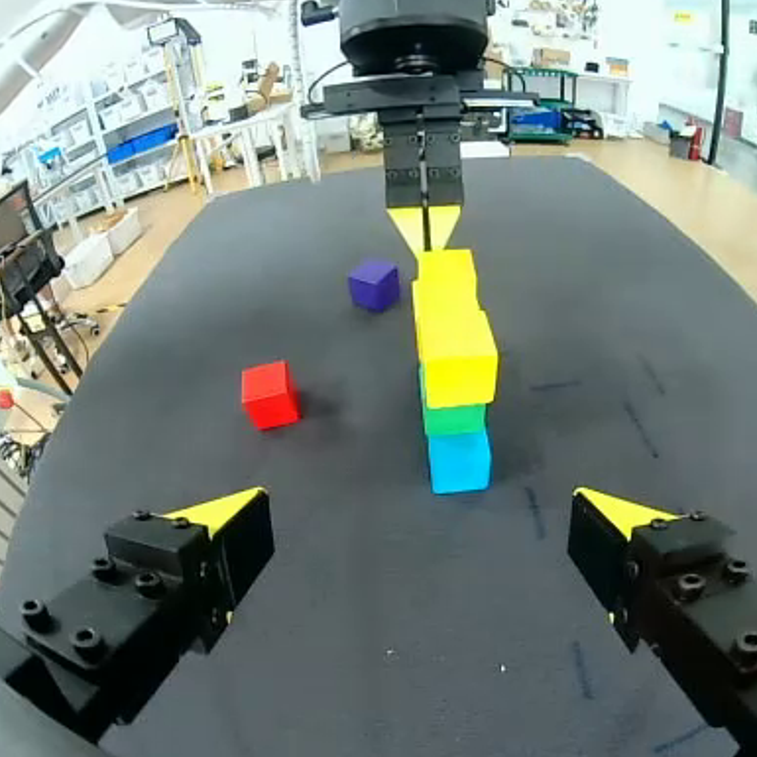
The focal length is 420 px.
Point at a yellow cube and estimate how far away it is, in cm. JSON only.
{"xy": [455, 343], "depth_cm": 17.2}
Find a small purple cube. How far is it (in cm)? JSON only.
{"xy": [372, 284], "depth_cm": 32.4}
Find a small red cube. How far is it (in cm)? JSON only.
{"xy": [272, 404], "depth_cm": 24.1}
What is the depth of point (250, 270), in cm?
41.7
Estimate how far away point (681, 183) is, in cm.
279.5
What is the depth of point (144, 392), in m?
0.283
